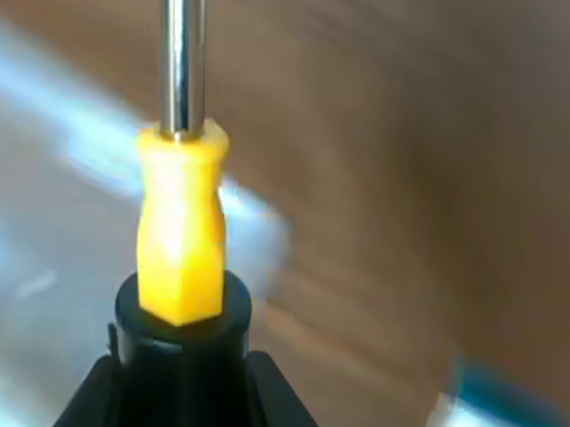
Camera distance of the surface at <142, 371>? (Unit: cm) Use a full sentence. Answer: From the lens, the surface at <142, 371> is about 7.3 cm away.
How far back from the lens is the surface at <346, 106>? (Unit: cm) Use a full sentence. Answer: The surface at <346, 106> lies at roughly 40.5 cm from the camera.
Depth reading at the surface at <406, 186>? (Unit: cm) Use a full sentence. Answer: The picture puts the surface at <406, 186> at a depth of 40.9 cm.
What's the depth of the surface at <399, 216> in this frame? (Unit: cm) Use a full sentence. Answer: The estimated depth of the surface at <399, 216> from the camera is 40.5 cm.
